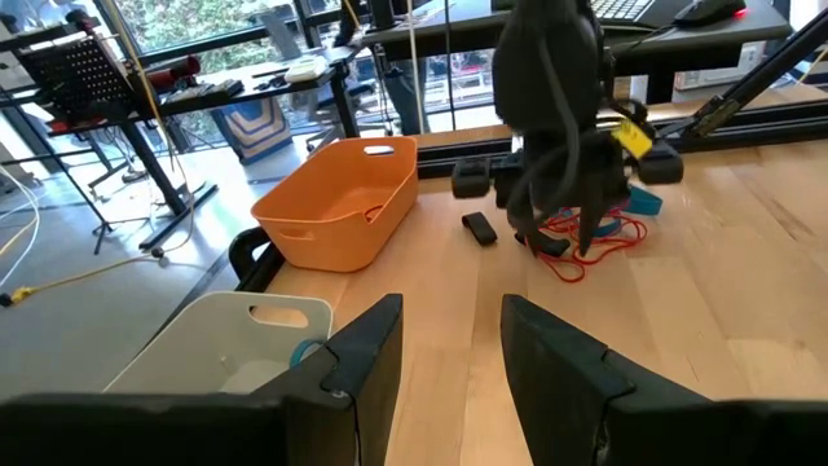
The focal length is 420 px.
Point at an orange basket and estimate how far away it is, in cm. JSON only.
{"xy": [339, 201], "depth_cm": 59.6}
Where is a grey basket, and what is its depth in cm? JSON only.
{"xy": [221, 343], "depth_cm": 35.7}
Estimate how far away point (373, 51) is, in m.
0.962
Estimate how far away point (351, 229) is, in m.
0.428
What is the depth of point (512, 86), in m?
0.258
